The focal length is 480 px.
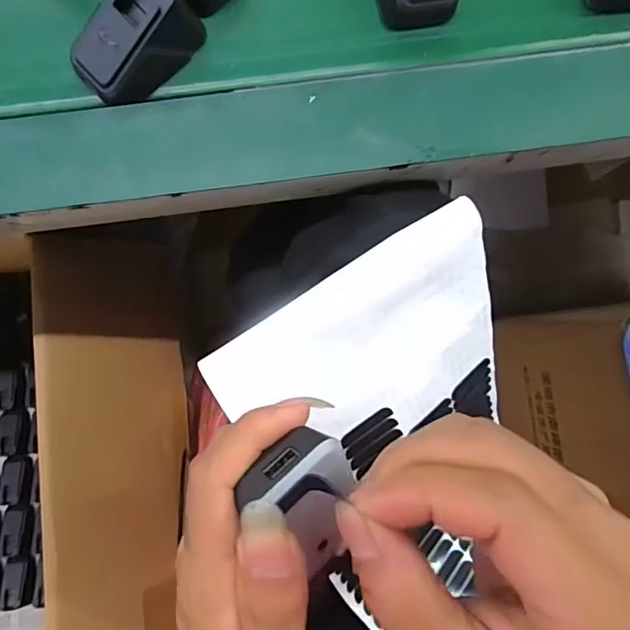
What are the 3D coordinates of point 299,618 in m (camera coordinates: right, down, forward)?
(-0.006, 0.093, 0.157)

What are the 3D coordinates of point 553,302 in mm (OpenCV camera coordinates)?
(506, -32, 1122)

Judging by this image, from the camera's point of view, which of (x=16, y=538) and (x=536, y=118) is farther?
(x=16, y=538)

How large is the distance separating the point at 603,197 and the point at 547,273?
18.2 cm

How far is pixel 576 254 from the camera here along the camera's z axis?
3.556 ft

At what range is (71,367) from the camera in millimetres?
512

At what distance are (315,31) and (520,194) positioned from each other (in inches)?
32.78

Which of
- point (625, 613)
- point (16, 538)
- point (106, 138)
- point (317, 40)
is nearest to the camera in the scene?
point (625, 613)

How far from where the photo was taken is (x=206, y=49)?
25.8cm

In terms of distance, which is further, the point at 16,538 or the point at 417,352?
the point at 16,538

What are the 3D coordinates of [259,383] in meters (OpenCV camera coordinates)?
(-0.030, 0.035, 0.251)

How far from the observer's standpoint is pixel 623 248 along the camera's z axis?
108.4 cm

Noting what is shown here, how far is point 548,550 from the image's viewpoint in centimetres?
13.4

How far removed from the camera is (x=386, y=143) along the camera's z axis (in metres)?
0.265

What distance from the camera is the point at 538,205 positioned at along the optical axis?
39.19 inches

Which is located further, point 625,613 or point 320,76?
point 320,76

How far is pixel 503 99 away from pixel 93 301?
0.446m

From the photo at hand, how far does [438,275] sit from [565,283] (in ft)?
3.103

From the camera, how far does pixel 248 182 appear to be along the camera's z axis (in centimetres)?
25.5

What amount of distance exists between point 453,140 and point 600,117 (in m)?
0.087

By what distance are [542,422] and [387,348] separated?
26.57 inches

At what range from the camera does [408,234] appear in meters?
0.265

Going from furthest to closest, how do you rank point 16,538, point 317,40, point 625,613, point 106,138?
point 16,538 → point 317,40 → point 106,138 → point 625,613
